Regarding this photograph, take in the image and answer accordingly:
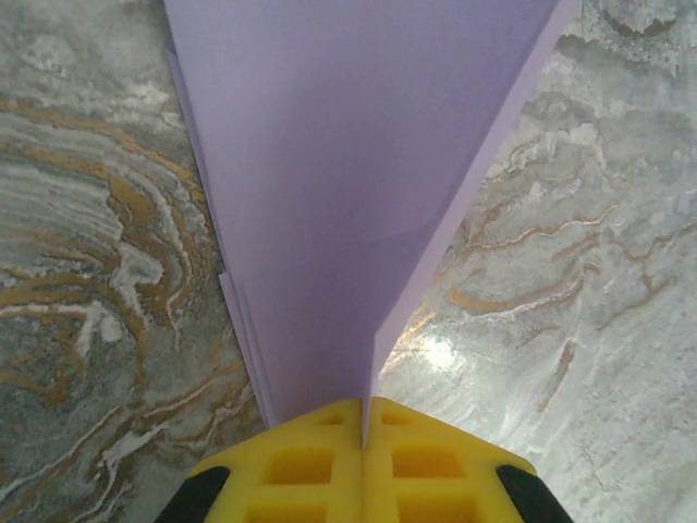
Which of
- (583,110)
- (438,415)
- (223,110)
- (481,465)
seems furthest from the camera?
(583,110)

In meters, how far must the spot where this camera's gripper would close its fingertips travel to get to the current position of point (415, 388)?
0.020

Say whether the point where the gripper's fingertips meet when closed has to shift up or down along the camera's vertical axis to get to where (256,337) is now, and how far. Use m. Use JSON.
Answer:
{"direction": "up", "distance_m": 0.019}

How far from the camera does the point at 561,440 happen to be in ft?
0.432

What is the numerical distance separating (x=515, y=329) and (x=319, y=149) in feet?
0.242

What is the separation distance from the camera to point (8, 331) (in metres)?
0.070

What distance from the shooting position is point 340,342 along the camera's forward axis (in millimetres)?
99

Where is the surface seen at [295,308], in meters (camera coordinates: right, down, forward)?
(-0.013, 0.010, 0.094)

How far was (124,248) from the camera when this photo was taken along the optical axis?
77 millimetres

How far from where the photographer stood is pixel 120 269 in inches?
3.01

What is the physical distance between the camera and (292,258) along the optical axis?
9.4 cm

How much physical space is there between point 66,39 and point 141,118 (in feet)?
0.053

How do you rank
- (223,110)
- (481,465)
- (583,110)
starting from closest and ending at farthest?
(481,465) → (223,110) → (583,110)

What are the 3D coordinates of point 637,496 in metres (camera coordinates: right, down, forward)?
(0.101, 0.083, 0.151)

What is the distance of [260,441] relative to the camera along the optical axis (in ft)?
0.231

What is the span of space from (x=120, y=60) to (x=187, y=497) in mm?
72

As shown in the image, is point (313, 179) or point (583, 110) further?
point (583, 110)

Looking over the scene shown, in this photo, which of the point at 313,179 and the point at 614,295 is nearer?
the point at 313,179

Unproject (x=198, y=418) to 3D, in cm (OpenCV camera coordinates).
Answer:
(-3.0, 3.1, 8.3)

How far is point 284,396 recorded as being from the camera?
0.092 metres

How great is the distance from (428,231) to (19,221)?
0.275 feet

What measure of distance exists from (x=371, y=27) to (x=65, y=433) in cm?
10.6

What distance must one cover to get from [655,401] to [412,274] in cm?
11.6

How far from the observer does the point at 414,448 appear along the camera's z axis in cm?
7.0

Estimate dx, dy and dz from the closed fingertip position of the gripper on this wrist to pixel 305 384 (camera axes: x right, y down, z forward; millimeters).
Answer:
(-12, -8, 2)

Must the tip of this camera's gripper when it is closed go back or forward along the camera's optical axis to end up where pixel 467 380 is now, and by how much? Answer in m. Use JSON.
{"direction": "forward", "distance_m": 0.021}
